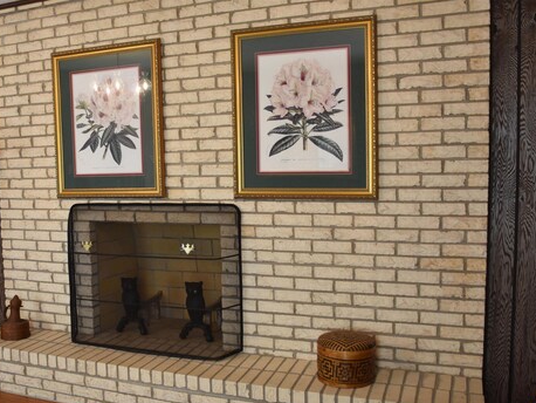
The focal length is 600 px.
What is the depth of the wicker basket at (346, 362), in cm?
293.4
